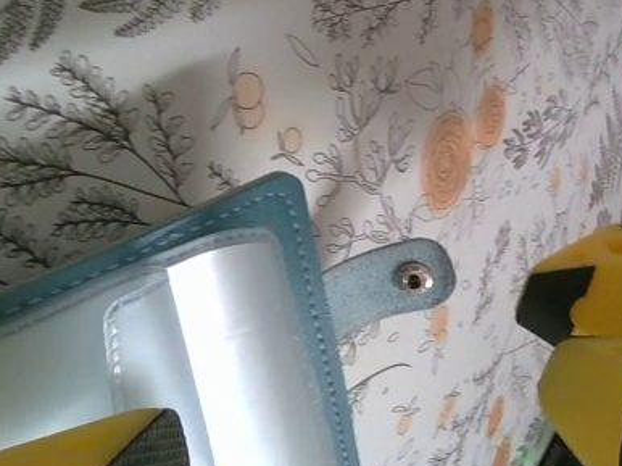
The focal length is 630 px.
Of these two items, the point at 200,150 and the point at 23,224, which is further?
the point at 200,150

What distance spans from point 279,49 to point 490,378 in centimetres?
22.0

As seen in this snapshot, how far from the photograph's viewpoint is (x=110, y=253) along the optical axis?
107mm

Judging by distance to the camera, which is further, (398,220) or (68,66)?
(398,220)

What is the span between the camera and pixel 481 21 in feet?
0.775

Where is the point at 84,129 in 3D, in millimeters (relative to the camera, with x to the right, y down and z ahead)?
(-41, -19, 121)

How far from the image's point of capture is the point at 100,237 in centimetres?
12.8

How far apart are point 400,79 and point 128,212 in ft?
0.343

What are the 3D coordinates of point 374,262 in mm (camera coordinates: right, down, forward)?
(17, 8, 165)

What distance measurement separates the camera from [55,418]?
10.6 centimetres

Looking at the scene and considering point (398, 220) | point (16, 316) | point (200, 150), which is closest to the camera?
point (16, 316)

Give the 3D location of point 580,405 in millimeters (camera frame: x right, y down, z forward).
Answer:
(49, 31, 110)

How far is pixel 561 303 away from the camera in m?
0.145

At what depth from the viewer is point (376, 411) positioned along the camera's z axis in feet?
0.740

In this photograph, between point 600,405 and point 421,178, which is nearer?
point 600,405

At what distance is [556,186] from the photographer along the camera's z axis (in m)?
0.344

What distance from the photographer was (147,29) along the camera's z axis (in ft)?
0.415

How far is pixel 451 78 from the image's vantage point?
0.226 metres

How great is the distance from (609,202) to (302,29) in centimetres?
37.1

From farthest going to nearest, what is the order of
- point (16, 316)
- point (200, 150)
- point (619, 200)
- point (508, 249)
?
1. point (619, 200)
2. point (508, 249)
3. point (200, 150)
4. point (16, 316)

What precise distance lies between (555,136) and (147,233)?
27.5 centimetres

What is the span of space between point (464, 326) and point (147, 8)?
199mm

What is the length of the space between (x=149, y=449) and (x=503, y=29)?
0.744ft
